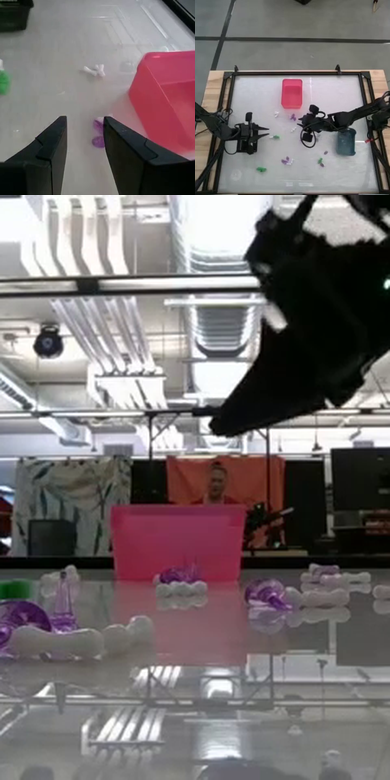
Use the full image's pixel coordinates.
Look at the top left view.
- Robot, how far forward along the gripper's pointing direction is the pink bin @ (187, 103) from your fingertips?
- approx. 0.162 metres
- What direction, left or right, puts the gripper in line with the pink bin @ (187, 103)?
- right
